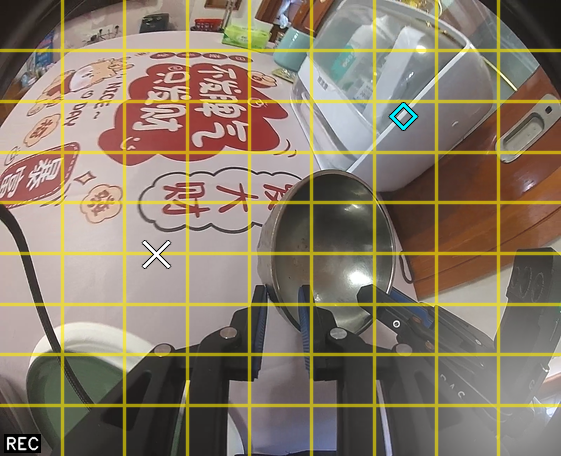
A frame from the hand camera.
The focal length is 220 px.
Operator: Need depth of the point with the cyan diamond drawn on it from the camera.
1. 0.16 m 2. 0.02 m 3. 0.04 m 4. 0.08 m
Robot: 1
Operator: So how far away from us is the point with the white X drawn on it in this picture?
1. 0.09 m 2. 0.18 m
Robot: 2
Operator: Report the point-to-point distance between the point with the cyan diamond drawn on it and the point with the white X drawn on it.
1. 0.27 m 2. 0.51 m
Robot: 1
